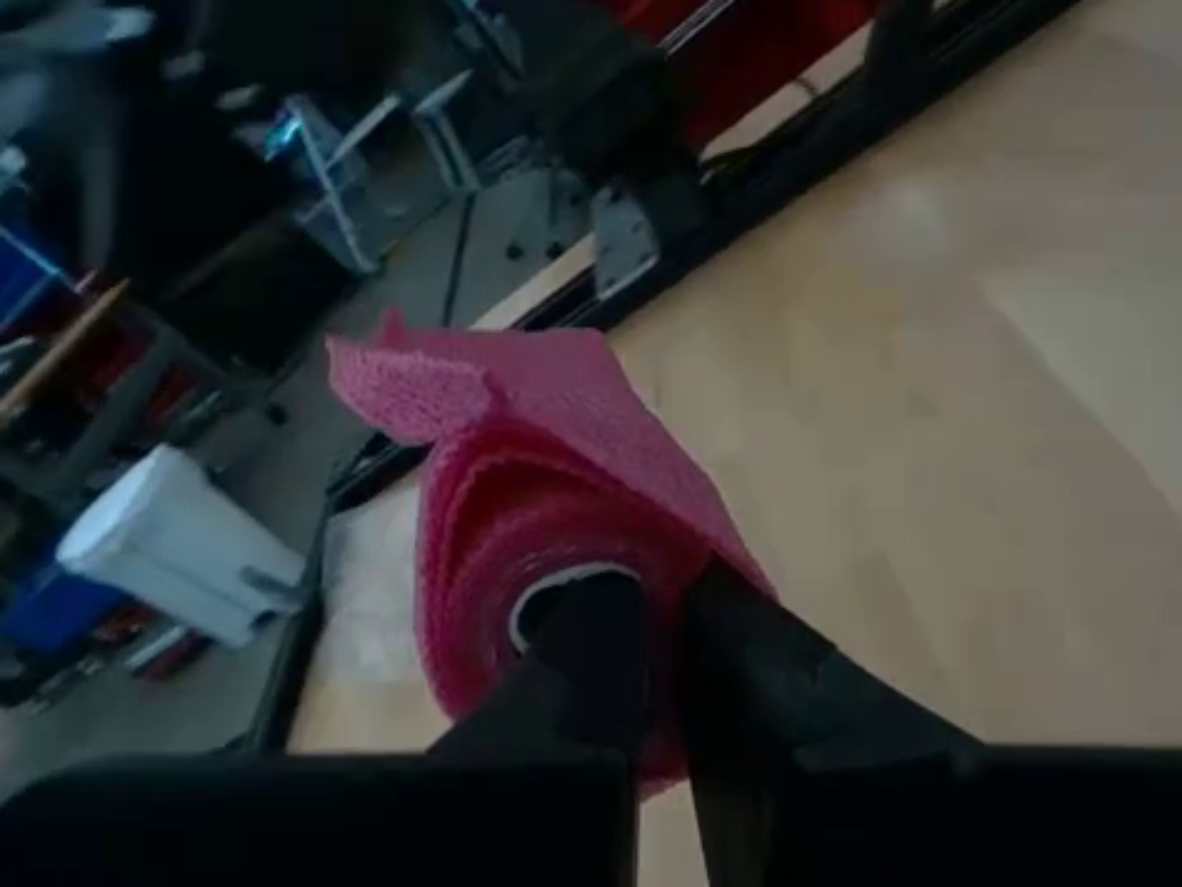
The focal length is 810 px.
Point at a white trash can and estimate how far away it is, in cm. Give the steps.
Location: (166, 540)
Opposite edges: (104, 492), (254, 625)
Apparent size = √((254 − 104)² + (625 − 492)²) = 200 px
Actual size ≈ 62.1 cm
Depth = focal length × actual size / apparent size = 810 × 62.1 / 200 = 251.5 cm
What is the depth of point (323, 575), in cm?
61.7
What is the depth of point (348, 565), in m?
0.62
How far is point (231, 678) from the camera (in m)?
2.59
